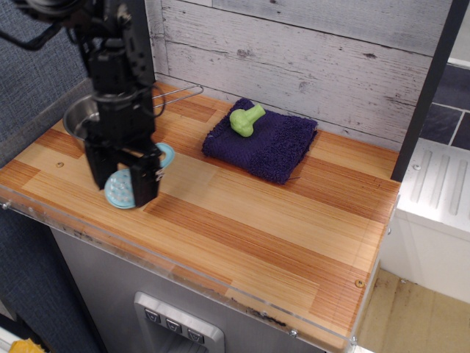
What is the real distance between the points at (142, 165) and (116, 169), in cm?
7.8
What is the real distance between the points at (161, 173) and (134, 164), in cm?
2.6
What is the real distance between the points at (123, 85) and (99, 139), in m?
0.082
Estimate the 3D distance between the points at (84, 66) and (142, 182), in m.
0.113
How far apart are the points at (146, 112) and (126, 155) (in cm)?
4.5
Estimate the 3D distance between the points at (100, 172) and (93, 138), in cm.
3.6
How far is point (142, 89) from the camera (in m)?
0.412
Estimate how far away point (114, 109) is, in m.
0.394
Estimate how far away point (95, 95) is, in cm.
39.3
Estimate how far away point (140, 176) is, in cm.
41.0
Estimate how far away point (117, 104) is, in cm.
39.3
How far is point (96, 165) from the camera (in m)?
0.449
